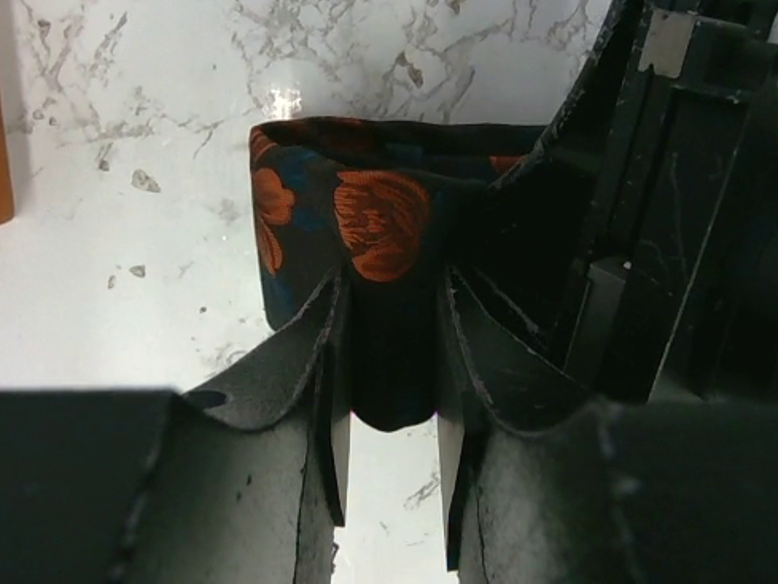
Q1. What's the actual width across the orange flower at (382,209)? (Unit: centimetres)
A1. 1.9 cm

Q2. The orange flower at (382,209) is how far from the camera? (Unit: centimetres)
A2. 13.5 cm

